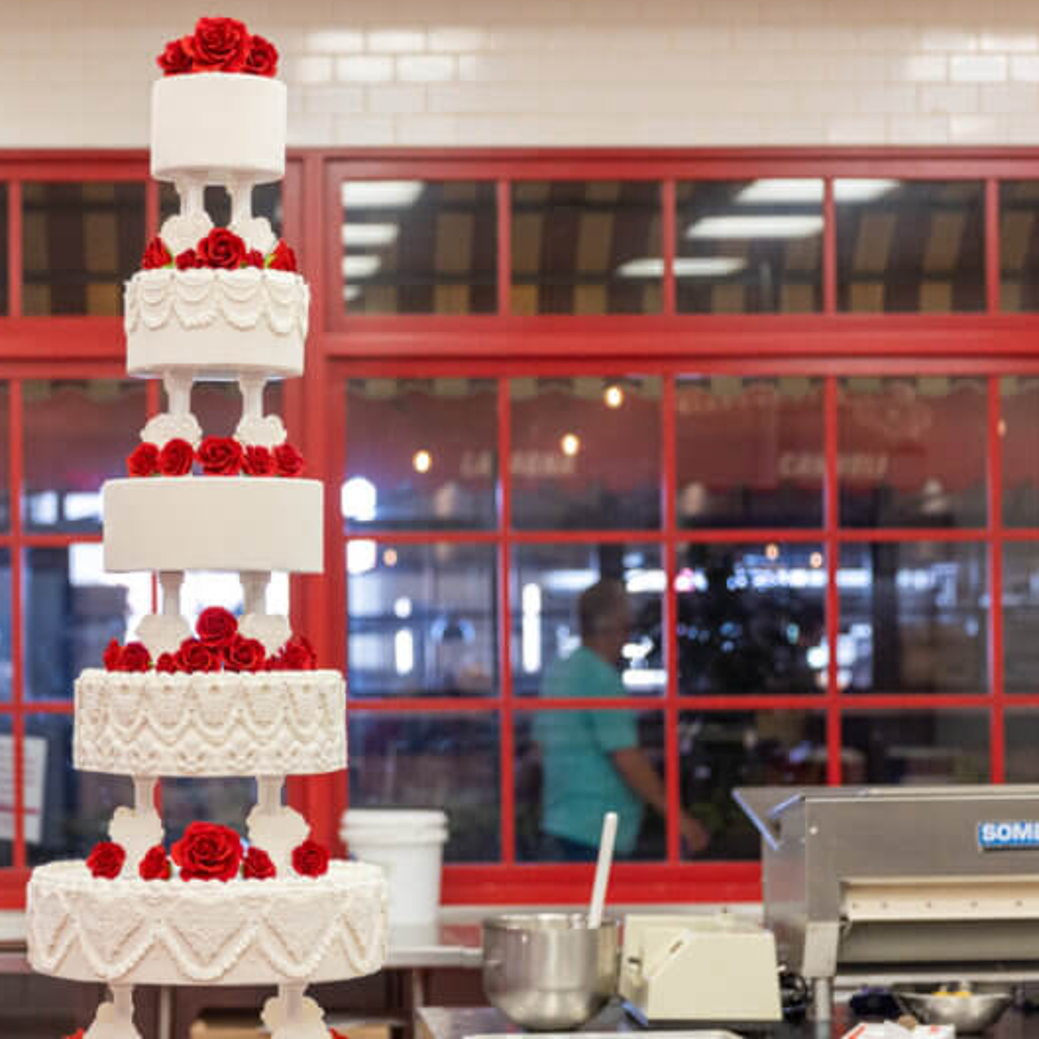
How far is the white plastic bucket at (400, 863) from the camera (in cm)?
553.9
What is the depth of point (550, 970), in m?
3.932
